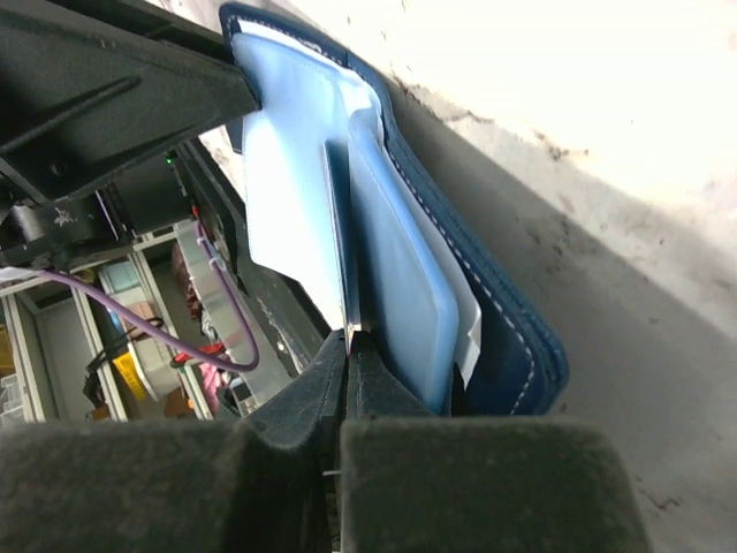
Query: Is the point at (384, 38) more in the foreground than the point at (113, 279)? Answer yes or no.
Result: Yes.
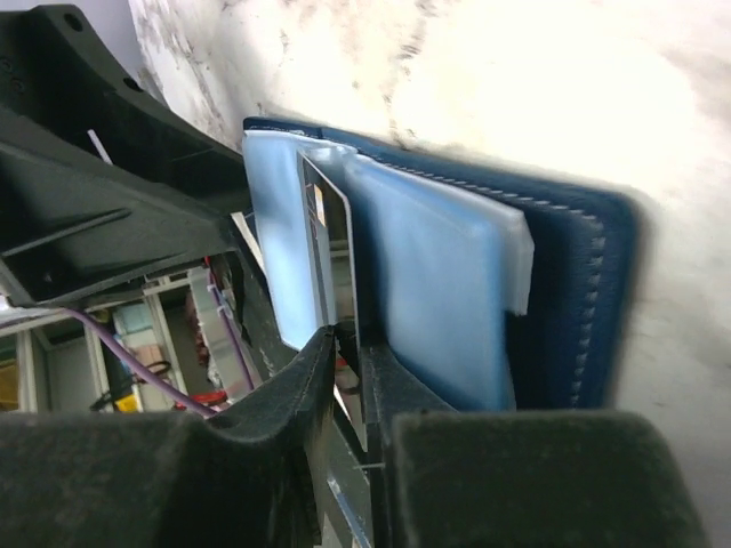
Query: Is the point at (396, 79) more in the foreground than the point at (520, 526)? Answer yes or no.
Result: No.
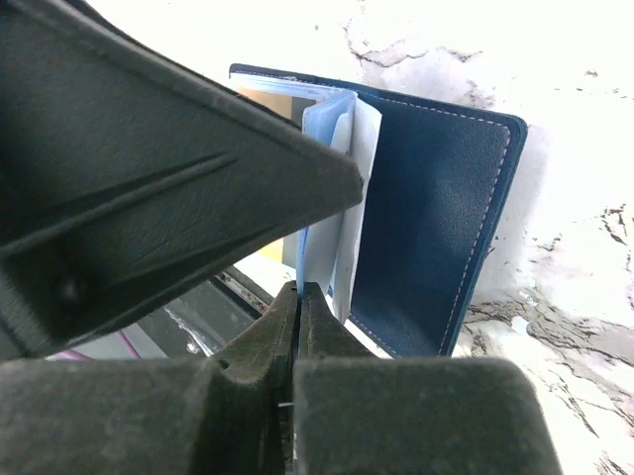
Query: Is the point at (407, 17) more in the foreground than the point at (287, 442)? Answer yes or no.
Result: No.
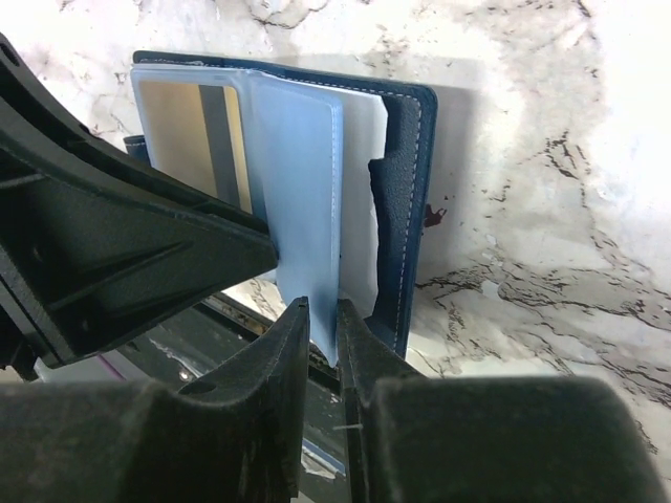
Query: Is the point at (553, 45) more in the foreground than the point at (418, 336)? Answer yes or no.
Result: Yes.
